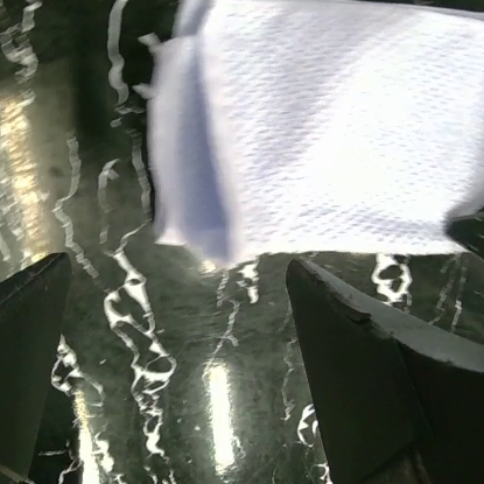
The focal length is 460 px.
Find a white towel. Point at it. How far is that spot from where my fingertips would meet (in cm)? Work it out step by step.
Where the fingertips would meet: at (178, 267), depth ~ 14.9 cm
White towel: at (318, 123), depth ~ 22.0 cm
Forward = object depth - fingertip depth = 22.0 - 14.9 = 7.1 cm
Right of the fingertips ~ 6.7 cm
Down from the fingertips ~ -6.1 cm
Distance = sqrt(forward**2 + right**2 + down**2) = sqrt(7.1**2 + 6.7**2 + (-6.1)**2) = 11.5 cm
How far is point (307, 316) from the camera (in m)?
0.128
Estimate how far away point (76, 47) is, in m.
0.211
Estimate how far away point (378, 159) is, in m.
0.238
